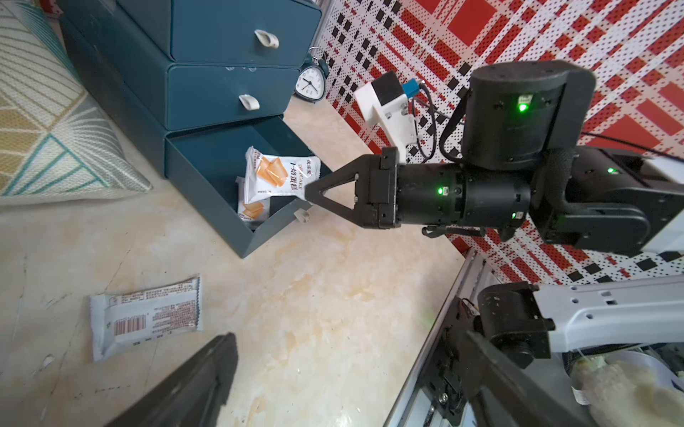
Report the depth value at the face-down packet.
214 mm
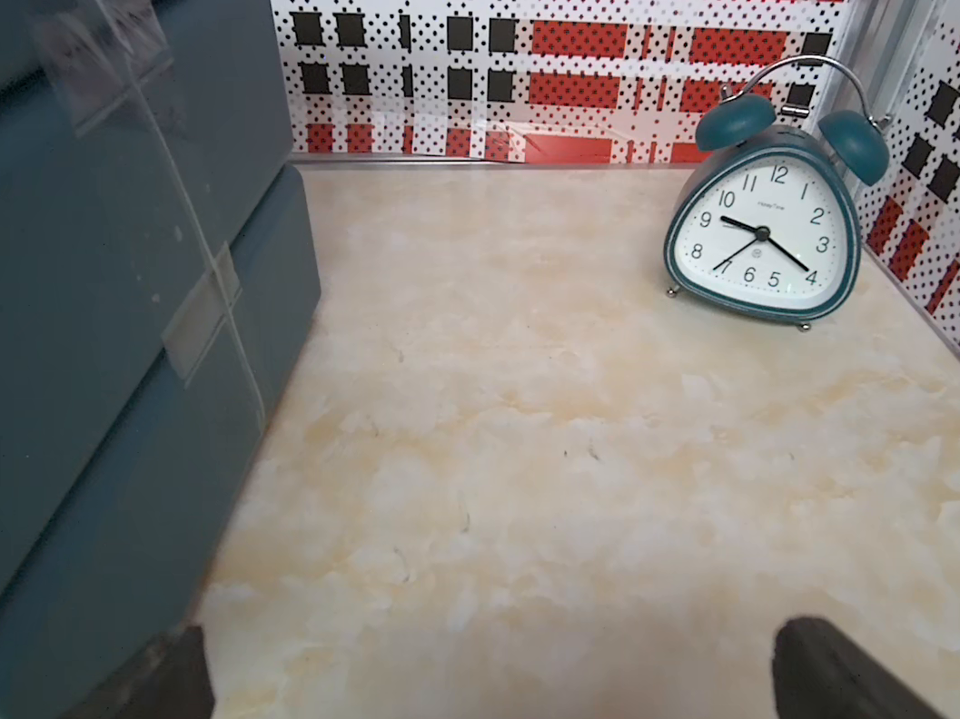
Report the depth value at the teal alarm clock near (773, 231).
287 mm
